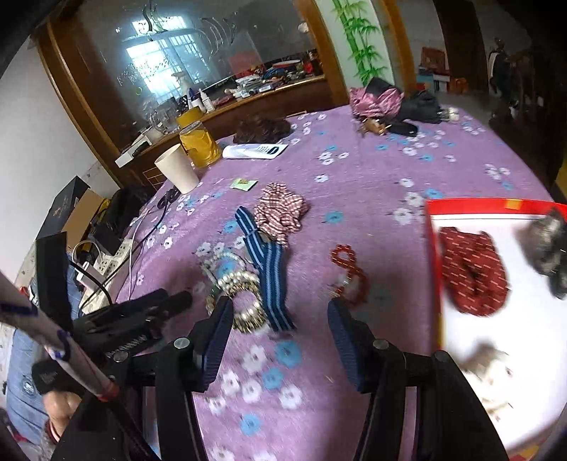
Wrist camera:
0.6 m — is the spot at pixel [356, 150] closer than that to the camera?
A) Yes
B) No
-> A
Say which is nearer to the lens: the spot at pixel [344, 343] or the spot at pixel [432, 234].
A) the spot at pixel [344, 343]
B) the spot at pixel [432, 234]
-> A
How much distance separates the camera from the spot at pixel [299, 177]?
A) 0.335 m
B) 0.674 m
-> A
